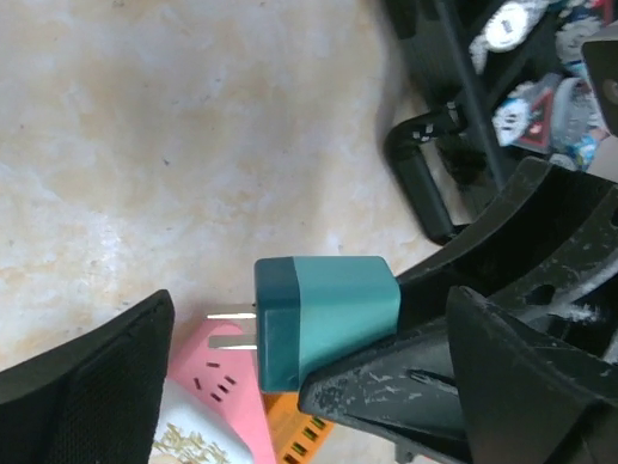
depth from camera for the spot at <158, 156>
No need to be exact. The camera is 29 centimetres from the spot at <158, 156>.
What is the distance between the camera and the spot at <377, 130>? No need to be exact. 39 centimetres, roughly.
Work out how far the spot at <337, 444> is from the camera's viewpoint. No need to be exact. The spot at <337, 444> sits about 45 centimetres away.
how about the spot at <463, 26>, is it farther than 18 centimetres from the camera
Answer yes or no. yes
